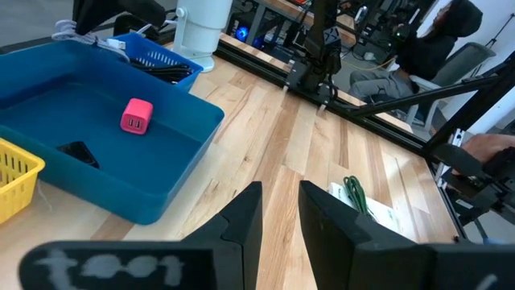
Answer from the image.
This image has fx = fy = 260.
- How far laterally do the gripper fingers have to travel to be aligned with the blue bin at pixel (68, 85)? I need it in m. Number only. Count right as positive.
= -0.300
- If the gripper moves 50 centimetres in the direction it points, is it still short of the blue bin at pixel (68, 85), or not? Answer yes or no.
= No.
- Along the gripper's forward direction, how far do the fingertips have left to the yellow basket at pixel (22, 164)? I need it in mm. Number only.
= 118
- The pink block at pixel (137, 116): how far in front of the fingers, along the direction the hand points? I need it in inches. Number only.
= 9.8
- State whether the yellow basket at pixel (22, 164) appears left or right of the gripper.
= left
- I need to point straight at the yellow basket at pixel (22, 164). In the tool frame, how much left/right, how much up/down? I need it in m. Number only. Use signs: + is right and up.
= (-0.227, -0.040)
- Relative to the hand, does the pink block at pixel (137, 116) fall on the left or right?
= left
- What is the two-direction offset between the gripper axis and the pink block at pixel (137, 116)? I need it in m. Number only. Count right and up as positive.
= (-0.177, -0.025)
